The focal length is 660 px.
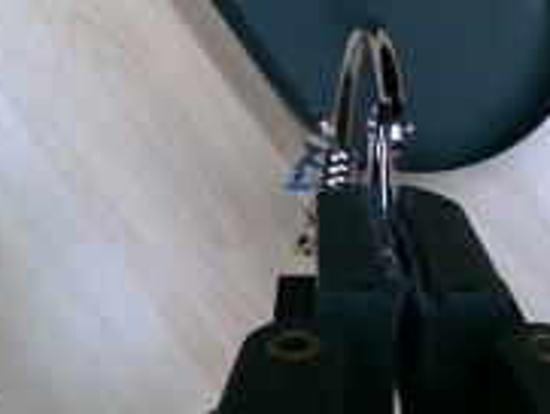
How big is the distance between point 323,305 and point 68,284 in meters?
0.263

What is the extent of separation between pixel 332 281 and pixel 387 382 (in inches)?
0.55

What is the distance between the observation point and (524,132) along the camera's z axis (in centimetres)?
30.4

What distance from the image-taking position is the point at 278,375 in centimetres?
6.9

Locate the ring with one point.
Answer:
(372, 101)

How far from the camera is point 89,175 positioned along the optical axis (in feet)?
1.042

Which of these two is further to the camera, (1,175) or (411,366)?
(1,175)

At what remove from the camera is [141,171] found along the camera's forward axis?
318 mm

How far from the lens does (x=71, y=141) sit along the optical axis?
0.316 meters

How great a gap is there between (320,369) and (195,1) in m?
0.269

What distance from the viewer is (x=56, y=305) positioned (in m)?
0.322

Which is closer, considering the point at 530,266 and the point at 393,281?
the point at 393,281

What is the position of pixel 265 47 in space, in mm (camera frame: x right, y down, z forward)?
(-3, -75, 313)

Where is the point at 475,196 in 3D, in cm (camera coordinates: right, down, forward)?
(9.9, -0.5, 31.9)

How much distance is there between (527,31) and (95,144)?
0.213 m

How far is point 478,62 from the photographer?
314 millimetres

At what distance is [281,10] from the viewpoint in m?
0.313

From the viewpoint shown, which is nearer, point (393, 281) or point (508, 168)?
point (393, 281)
